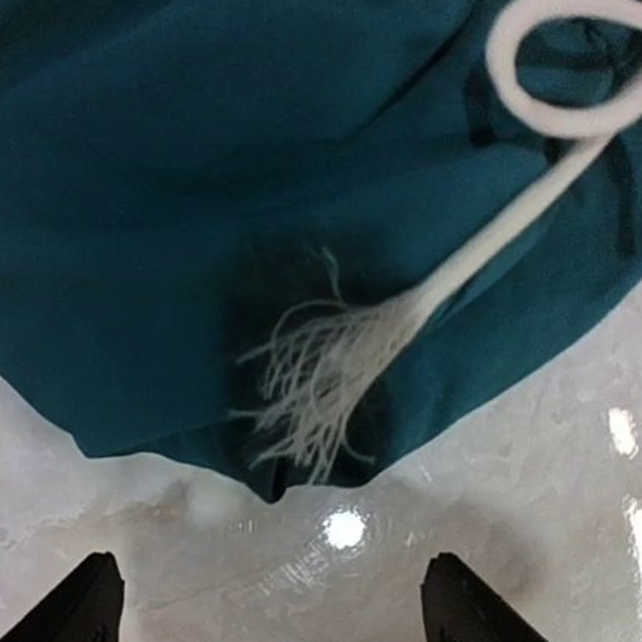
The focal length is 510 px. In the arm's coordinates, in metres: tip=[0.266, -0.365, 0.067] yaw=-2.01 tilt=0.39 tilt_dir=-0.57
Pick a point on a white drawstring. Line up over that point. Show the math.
White drawstring: pixel (326, 362)
Going straight down, the gripper lands at: (262, 482)
Offset right in the picture ≈ 0.017 m
Offset up in the picture ≈ 0.038 m
Picture right, in the arm's axes = (cos(yaw), sin(yaw)) = (cos(-2.01), sin(-2.01)) = (-0.425, -0.905)
Picture up, in the arm's axes = (-sin(yaw), cos(yaw)) = (0.905, -0.425)
Move = offset right × picture right + offset up × picture up = 0.017 × (-0.425, -0.905) + 0.038 × (0.905, -0.425) = (0.027, -0.032) m
Target = tip + move = (0.266, -0.365) + (0.027, -0.032) = (0.293, -0.397) m
Distance to move = √(0.027² + (-0.032)²) = 0.042 m
Lined up before the move (within 0.02 m)? 0.042 ≥ 0.02, so no
